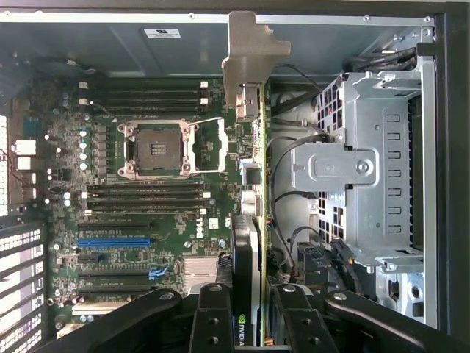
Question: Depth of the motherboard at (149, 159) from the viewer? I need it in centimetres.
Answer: That's 36.4 centimetres.

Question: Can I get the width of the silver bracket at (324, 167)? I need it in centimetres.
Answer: Around 4.9 centimetres, I'd say.

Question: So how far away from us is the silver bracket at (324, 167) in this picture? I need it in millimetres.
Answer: Roughly 293 millimetres.

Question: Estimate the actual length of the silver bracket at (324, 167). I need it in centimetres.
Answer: Best guess, 8.6 centimetres.

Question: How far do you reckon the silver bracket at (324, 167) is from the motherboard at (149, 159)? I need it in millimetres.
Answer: I'd say 211 millimetres.

